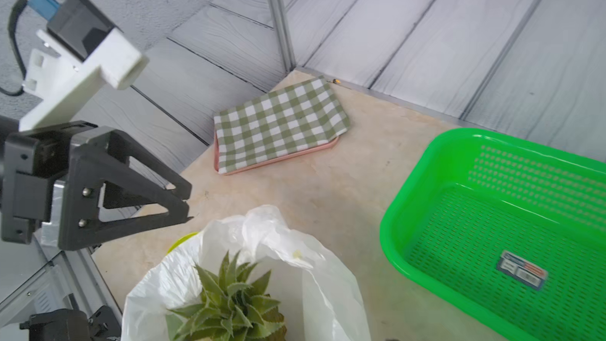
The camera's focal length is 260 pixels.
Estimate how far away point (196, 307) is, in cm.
25.8
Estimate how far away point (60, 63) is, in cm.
16.5
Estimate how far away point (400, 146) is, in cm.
53.2
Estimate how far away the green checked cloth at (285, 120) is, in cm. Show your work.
Real span ≈ 30.7 cm
Edges: (218, 142), (340, 104)
Apparent span = √((340 - 218)² + (142 - 104)²) = 128 px
Depth = focal length · real span / apparent span = 260 · 30.7 / 128 = 62.4 cm
